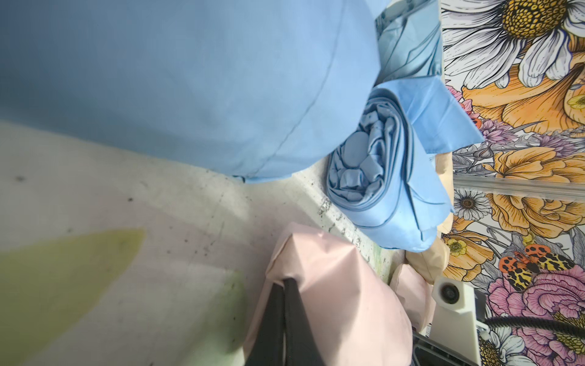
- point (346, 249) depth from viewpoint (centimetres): 10.4
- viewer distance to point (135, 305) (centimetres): 6.2
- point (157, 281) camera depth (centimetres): 6.6
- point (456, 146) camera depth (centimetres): 16.2
